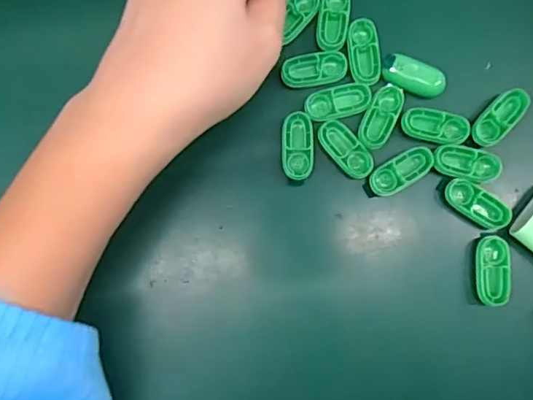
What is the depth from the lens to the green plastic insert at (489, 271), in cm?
26.1
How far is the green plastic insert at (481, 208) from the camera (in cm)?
26.3
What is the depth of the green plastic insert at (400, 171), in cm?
26.6
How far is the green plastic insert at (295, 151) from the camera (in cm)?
26.6
